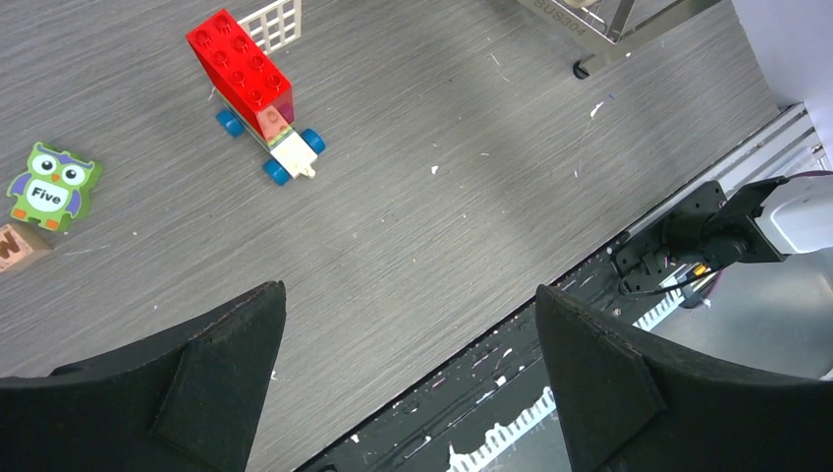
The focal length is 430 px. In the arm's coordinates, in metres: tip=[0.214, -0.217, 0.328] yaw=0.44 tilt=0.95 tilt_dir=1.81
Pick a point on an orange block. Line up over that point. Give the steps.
Orange block: pixel (25, 248)
Where the gripper would land: (333, 269)
Error right in the picture ≈ -0.260 m
Error up in the picture ≈ 0.018 m
Picture right, in the arm's axes = (cos(yaw), sin(yaw)) = (cos(0.44), sin(0.44)) = (0.905, 0.426)
Picture up, in the arm's axes = (-sin(yaw), cos(yaw)) = (-0.426, 0.905)
Move = error right × picture right + error up × picture up = -0.260 × (0.905, 0.426) + 0.018 × (-0.426, 0.905) = (-0.243, -0.094) m
Goal = tip + move = (0.214, -0.217) + (-0.243, -0.094) = (-0.029, -0.311) m
Distance to move = √((-0.243)² + (-0.094)²) = 0.261 m
Lined up before the move (within 0.02 m)? 0.261 ≥ 0.02, so no
